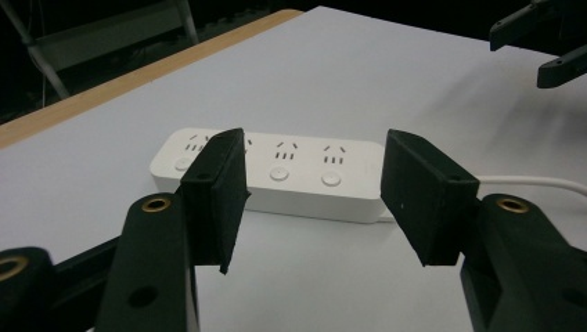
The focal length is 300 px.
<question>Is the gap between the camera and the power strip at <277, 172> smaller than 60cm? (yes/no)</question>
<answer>yes</answer>
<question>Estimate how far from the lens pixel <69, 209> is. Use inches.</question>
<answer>10.6in</answer>
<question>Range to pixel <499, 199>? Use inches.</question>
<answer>2.9in</answer>
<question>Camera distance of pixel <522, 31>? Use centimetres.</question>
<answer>27.4cm</answer>
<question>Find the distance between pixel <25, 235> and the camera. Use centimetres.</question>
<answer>25.1cm</answer>
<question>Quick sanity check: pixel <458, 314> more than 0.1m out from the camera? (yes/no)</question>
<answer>yes</answer>
